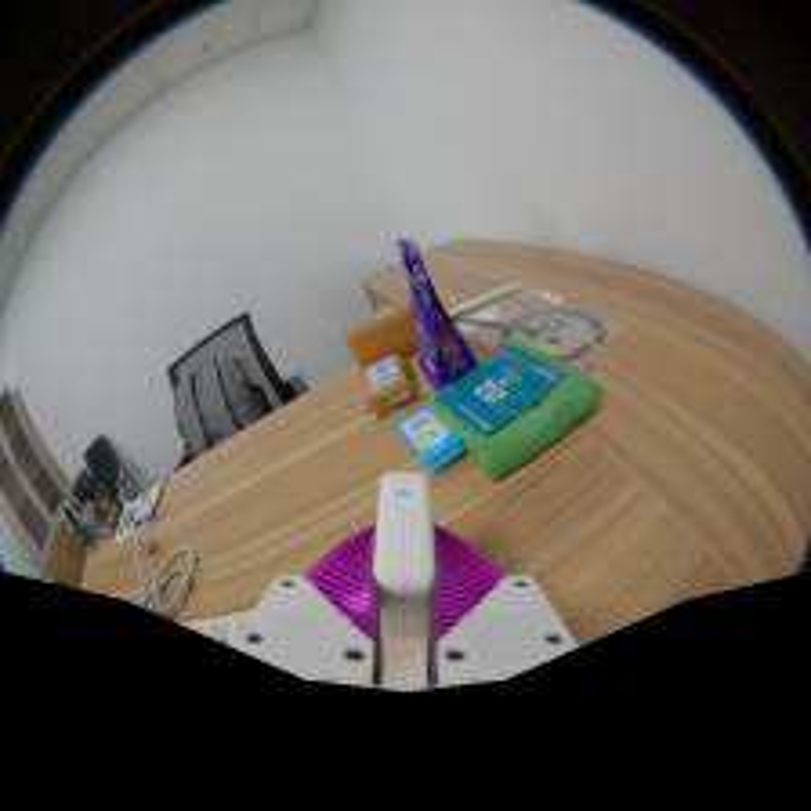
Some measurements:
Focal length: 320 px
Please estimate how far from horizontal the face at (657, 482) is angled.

About 0 deg

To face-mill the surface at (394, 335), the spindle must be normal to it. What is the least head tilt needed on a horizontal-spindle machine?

About 7 deg

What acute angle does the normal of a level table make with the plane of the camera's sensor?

About 34 deg

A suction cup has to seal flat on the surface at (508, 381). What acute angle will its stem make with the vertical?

About 2 deg

